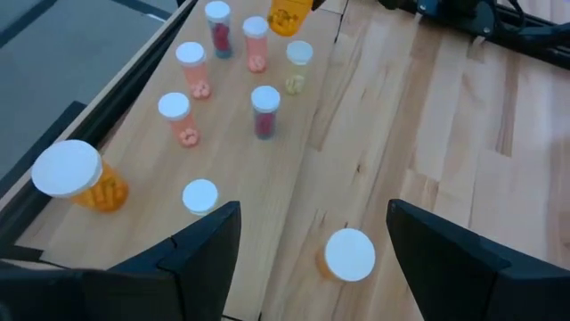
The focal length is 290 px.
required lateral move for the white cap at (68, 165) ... Left.
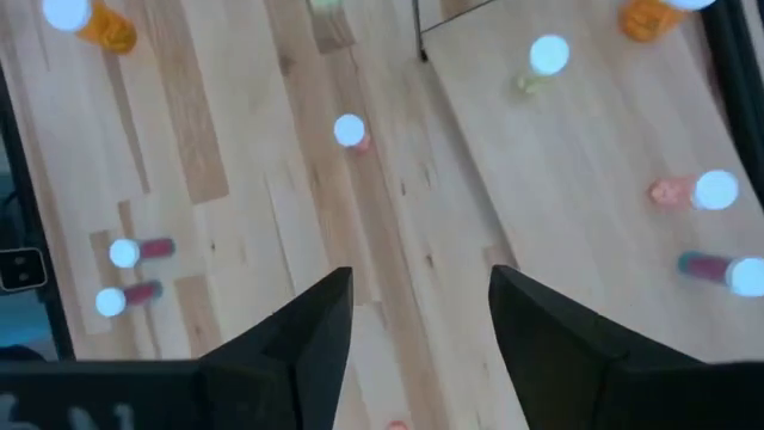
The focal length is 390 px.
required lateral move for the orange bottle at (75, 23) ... Left.
